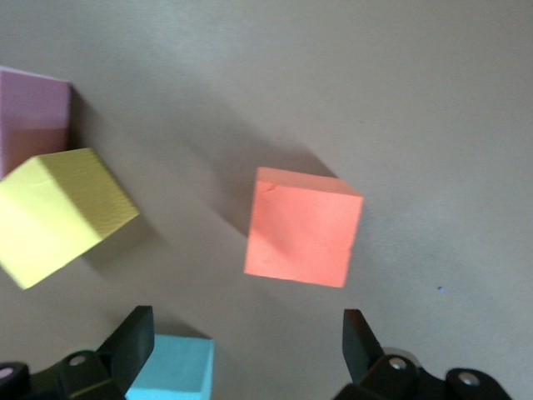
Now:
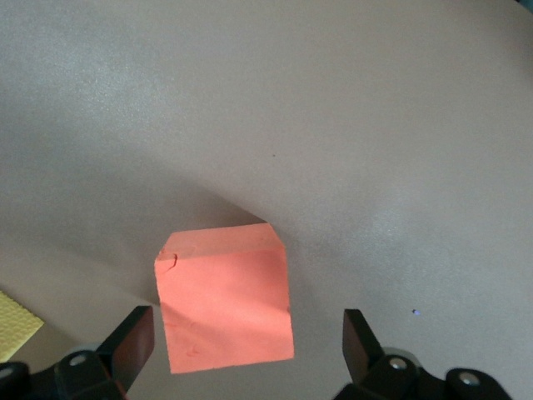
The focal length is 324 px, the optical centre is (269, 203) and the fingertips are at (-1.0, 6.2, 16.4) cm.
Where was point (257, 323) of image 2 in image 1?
[323, 252]
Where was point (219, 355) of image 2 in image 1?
[285, 269]
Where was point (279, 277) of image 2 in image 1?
[349, 221]
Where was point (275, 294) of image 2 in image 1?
[342, 233]
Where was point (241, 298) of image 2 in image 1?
[316, 229]
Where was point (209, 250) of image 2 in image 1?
[298, 185]
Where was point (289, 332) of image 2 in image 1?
[345, 266]
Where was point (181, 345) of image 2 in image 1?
[258, 253]
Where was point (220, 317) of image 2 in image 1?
[295, 239]
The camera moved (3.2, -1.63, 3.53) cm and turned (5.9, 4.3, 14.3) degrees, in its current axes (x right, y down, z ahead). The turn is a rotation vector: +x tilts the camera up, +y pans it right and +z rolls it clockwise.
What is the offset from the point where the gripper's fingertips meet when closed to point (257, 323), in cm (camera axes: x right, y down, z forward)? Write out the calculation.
In image 1: (323, 252)
Lens distortion: small
Without the rotation = (323, 252) rotated by (-5.9, -4.3, -14.3) degrees = (314, 274)
Disparity in x = 314 - 257 = 57 px
Pixels from centre = 314 - 269 = 45 px
Depth = (focal length * move right - pixels from centre * move ahead) / disparity = (324 * 3.2 - 45 * 3.53) / 57 = (1036.8 - 158.85) / 57 = 877.95 / 57 = 15.4 cm
Right of the camera = (x - centre x) * depth / focal length = (257 - 269) * 15.4 / 324 = -0.6 cm
Down from the camera = (y - centre y) * depth / focal length = (323 - 203) * 15.4 / 324 = 5.7 cm
Offset = (right, down, depth) - fingertips = (-0.6, 5.7, 15.4) - (-1.0, 6.2, 16.4) = (0.4, -0.5, -1.0) cm
If I closed now, would that point be between the fingertips? yes
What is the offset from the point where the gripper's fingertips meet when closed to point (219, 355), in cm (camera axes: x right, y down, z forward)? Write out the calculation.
In image 1: (285, 269)
Lens distortion: small
Without the rotation = (285, 269) rotated by (-5.9, -4.3, -14.3) degrees = (281, 301)
Disparity in x = 281 - 219 = 62 px
Pixels from centre = 281 - 269 = 12 px
Depth = (focal length * move right - pixels from centre * move ahead) / disparity = (324 * 3.2 - 12 * 3.53) / 62 = (1036.8 - 42.36) / 62 = 994.44 / 62 = 16.0 cm
Right of the camera = (x - centre x) * depth / focal length = (219 - 269) * 16.0 / 324 = -2.5 cm
Down from the camera = (y - centre y) * depth / focal length = (355 - 203) * 16.0 / 324 = 7.5 cm
Offset = (right, down, depth) - fingertips = (-2.5, 7.5, 16.0) - (-1.0, 6.2, 16.4) = (-1.5, 1.3, -0.4) cm
If I closed now, would that point be between the fingertips? maybe
